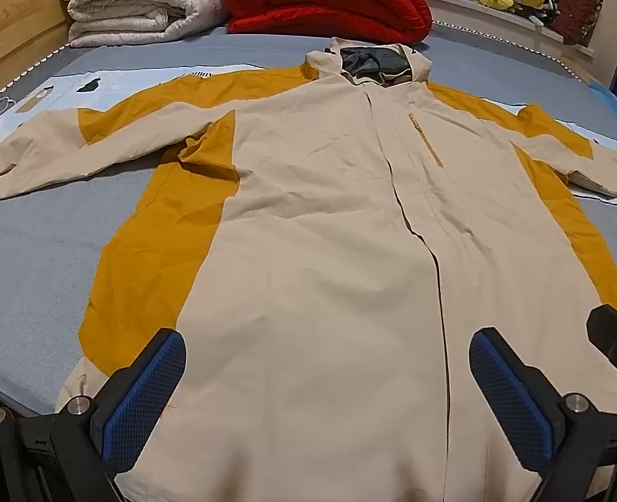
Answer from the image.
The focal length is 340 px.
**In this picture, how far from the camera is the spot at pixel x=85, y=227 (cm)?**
33.4cm

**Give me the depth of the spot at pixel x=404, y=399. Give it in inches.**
9.0in

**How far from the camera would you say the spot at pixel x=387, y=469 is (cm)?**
19.4cm

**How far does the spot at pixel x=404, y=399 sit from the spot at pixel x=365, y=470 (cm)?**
6.0cm

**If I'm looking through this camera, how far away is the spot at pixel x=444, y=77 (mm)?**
680mm

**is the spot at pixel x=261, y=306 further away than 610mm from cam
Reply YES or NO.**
NO

